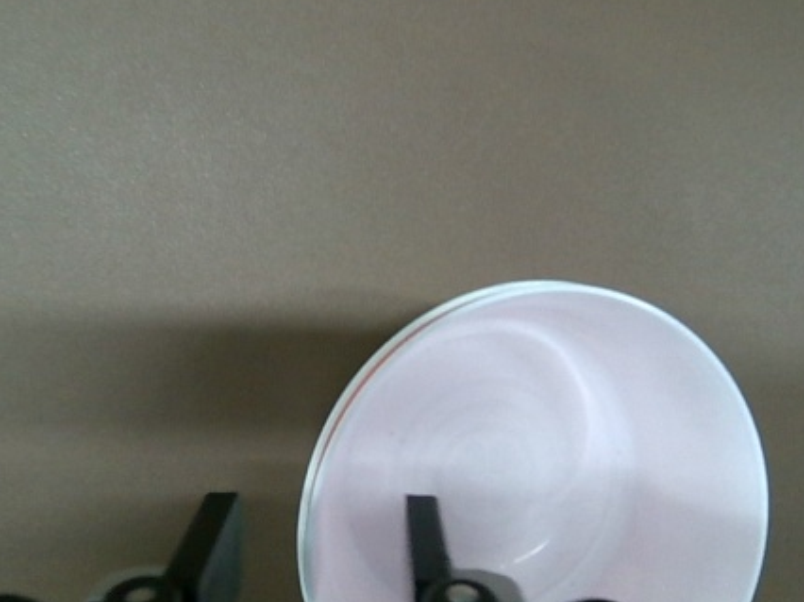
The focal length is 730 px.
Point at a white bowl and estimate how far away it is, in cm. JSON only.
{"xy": [580, 434], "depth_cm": 20.6}
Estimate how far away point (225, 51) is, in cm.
20.4
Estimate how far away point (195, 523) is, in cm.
14.4
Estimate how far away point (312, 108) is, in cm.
21.0
